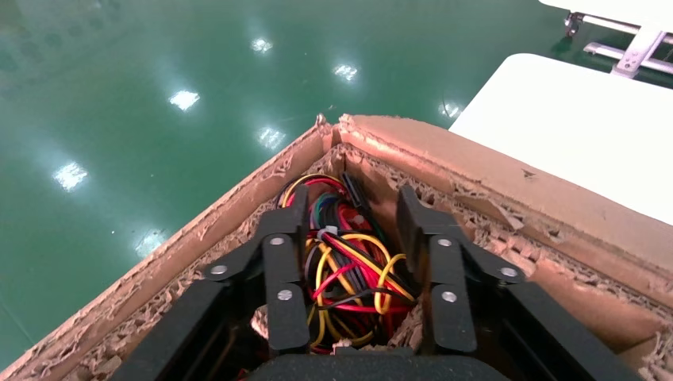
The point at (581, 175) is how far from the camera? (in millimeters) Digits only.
538
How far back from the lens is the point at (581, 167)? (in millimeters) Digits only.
546
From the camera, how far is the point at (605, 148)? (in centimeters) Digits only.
56.9
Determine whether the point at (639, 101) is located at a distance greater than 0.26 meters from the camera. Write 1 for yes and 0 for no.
1
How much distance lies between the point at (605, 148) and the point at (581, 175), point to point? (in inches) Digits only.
3.3
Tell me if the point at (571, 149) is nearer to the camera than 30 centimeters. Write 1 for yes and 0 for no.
0
